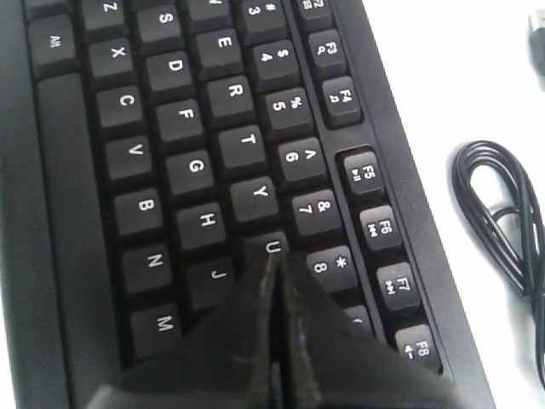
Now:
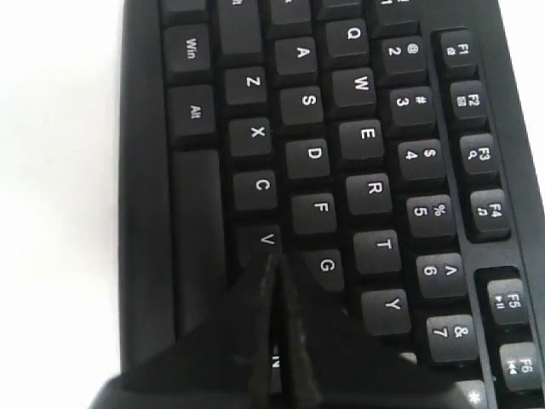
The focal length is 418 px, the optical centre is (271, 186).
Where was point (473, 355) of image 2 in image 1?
[338, 225]
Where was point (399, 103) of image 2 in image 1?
[251, 13]
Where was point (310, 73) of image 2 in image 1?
out of view
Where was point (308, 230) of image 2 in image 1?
[175, 135]
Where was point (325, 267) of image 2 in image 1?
[194, 167]
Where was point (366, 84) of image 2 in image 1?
out of view
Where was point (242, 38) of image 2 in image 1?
out of view
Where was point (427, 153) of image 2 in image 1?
[280, 54]
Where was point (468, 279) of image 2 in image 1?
[329, 161]
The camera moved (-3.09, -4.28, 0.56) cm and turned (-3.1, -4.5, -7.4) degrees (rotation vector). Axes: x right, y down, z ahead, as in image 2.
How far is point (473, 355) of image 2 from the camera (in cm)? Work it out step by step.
In image 1: (338, 225)
Lens distortion: small
With the camera's turn undone = (338, 225) rotated by (3.1, 4.5, 7.4) degrees = (368, 213)
Shift in y = 213 - 355 = -142 px
Pixels from centre = 213 - 186 = 27 px
Depth = (focal length · move down - pixels from centre · move ahead) / shift = (418 · (-4.28) - 27 · 0.56) / (-142) = (-1789.04 - 15.12) / (-142) = -1804.16 / (-142) = 12.7 cm
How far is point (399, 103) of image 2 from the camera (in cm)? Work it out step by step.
In image 1: (251, 13)
Lens distortion: small
With the camera's turn undone = (251, 13) rotated by (3.1, 4.5, 7.4) degrees = (308, -13)
Shift in y = -13 - 103 = -116 px
Pixels from centre = -13 - 186 = -199 px
Depth = (focal length · move down - pixels from centre · move ahead) / shift = (418 · (-4.28) - (-199) · 0.56) / (-116) = (-1789.04 - (-111.44)) / (-116) = -1677.6 / (-116) = 14.5 cm
